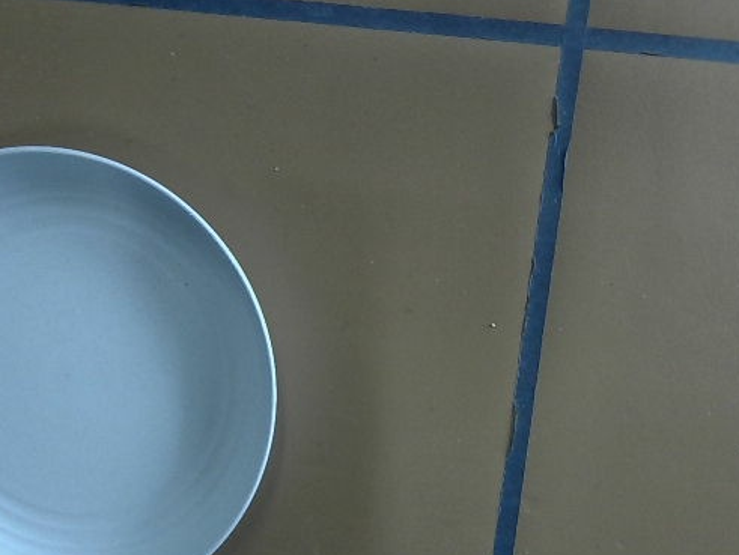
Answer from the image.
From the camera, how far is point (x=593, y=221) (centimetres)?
about 33.3 centimetres
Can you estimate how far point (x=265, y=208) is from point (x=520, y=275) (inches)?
about 5.2 inches
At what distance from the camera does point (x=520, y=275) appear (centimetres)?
about 33.9 centimetres
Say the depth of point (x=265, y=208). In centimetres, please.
about 35.0 centimetres
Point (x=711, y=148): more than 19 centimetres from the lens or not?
yep
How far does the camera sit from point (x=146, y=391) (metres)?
about 0.358 metres
